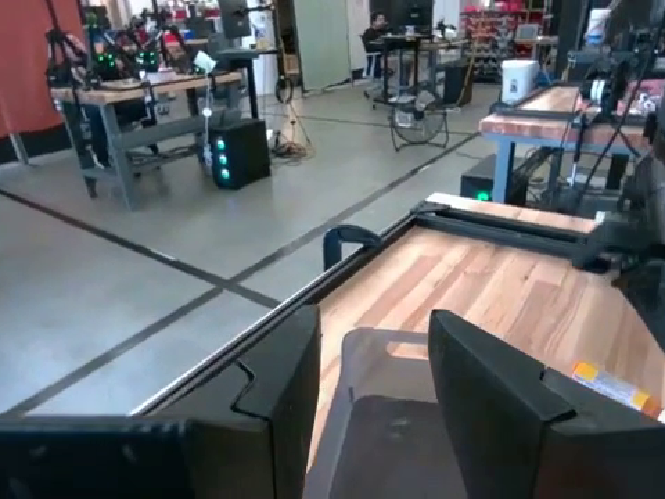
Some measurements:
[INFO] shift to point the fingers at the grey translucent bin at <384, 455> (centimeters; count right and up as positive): (2.7, -25.5)
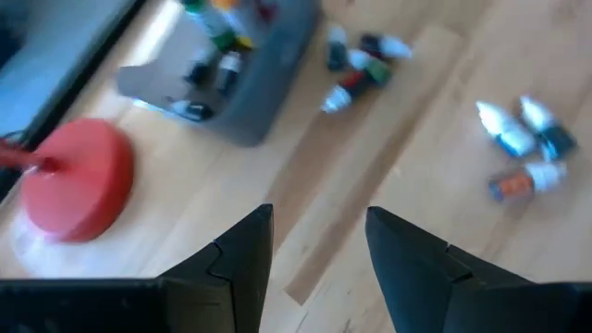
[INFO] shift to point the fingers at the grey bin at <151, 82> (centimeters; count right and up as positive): (-16.2, 3.4)
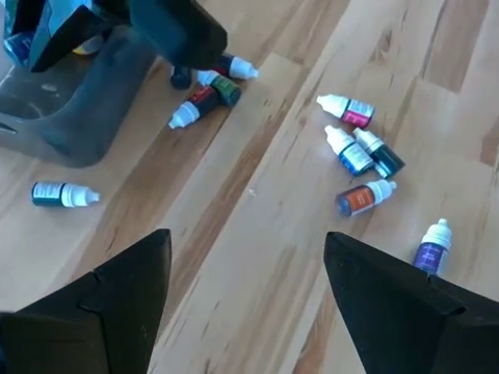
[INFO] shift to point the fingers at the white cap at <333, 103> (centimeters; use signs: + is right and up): (8.3, 2.7)
